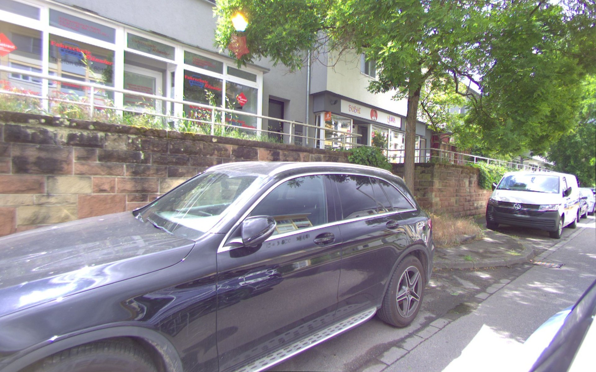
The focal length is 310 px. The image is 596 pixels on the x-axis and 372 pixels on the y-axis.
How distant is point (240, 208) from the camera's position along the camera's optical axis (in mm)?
3531

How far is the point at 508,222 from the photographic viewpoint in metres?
9.53

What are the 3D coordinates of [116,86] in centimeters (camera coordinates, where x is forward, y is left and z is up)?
(385, 221, 115)

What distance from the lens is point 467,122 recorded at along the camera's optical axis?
10577mm

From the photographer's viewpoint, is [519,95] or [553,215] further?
[553,215]

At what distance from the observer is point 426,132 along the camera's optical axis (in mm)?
18919

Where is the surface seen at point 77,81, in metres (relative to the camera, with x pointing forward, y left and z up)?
(3.61, 2.53, 1.14)

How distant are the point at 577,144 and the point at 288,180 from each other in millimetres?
35163

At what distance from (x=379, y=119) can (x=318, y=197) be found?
1253 centimetres

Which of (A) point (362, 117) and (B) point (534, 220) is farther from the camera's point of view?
(A) point (362, 117)

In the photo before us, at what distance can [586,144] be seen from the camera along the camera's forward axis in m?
25.8

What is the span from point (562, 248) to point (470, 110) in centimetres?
457

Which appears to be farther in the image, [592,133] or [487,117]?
[592,133]

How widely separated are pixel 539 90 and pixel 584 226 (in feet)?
30.6

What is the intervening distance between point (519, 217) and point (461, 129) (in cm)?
326

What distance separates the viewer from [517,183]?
10.8 meters

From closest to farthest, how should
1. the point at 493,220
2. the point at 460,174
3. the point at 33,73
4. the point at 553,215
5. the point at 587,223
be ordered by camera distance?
the point at 33,73 → the point at 553,215 → the point at 493,220 → the point at 460,174 → the point at 587,223

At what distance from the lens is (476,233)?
23.6 ft

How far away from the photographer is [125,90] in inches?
155

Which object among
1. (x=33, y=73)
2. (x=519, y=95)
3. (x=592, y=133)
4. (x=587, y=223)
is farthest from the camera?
(x=592, y=133)

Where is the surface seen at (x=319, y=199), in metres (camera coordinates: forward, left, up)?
(2.66, -0.22, -0.14)

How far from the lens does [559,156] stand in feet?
95.9

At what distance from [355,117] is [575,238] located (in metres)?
8.10
